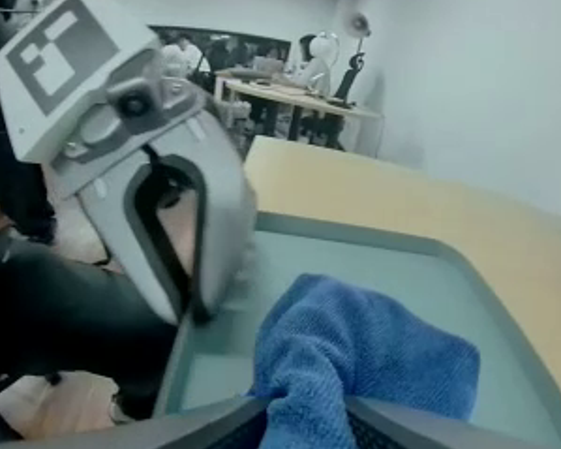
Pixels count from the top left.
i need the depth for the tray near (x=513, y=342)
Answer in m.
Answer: about 0.173 metres
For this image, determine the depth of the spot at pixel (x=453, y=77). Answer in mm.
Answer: about 1507 millimetres
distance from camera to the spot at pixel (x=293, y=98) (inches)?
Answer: about 58.5 inches
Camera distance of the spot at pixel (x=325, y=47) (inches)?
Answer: about 64.8 inches
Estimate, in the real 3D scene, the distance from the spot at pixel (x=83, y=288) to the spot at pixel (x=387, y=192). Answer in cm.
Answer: about 47.2 centimetres
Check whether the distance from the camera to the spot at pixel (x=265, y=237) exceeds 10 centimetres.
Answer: yes
